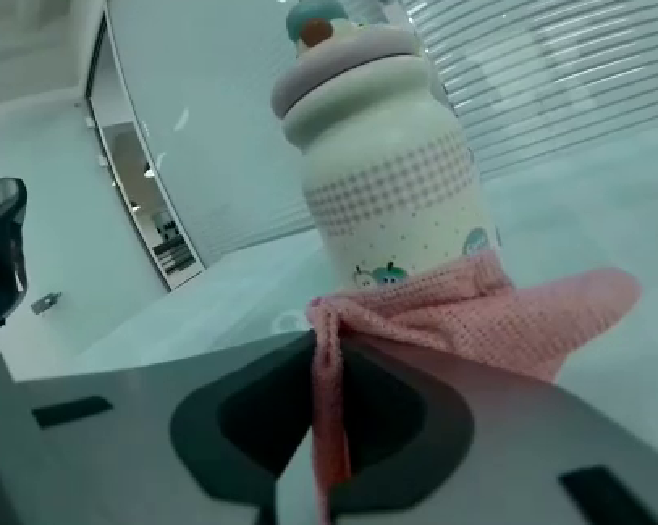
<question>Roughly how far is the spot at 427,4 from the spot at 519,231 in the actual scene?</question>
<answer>15.7 inches</answer>
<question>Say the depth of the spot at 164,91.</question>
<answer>25.4 inches</answer>
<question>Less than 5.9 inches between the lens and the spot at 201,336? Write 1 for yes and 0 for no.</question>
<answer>0</answer>
